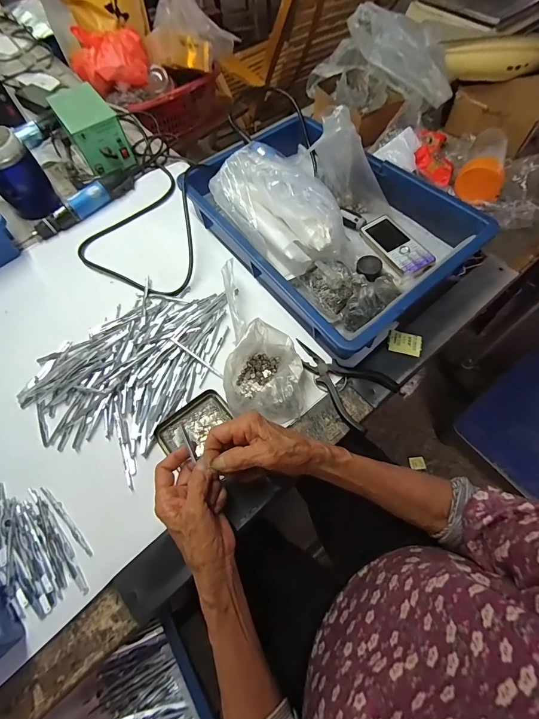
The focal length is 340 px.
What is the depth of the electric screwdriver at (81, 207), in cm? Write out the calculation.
Edges: (35, 234), (141, 166)
True size across the line of sight ≈ 23.4 cm
Size in the image = sqrt((141 - 35)^2 + (234 - 166)^2) = 126 px
Depth = focal length * true size / size in the image = 340 * 23.4 / 126 = 63.1 cm
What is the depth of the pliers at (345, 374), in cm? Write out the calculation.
Edges: (297, 342), (401, 387)
True size across the line of sight ≈ 15.2 cm
Size in the image = sqrt((401 - 297)^2 + (387 - 342)^2) = 113 px
Depth = focal length * true size / size in the image = 340 * 15.2 / 113 = 45.7 cm
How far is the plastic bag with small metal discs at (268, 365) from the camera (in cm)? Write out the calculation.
Edges: (264, 322), (265, 418)
True size across the line of sight ≈ 12.5 cm
Size in the image = sqrt((265 - 264)^2 + (418 - 322)^2) = 96 px
Depth = focal length * true size / size in the image = 340 * 12.5 / 96 = 44.3 cm
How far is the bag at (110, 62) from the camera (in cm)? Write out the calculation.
Edges: (71, 62), (149, 62)
True size across the line of sight ≈ 18.3 cm
Size in the image = 149 - 71 = 78 px
Depth = focal length * true size / size in the image = 340 * 18.3 / 78 = 79.8 cm
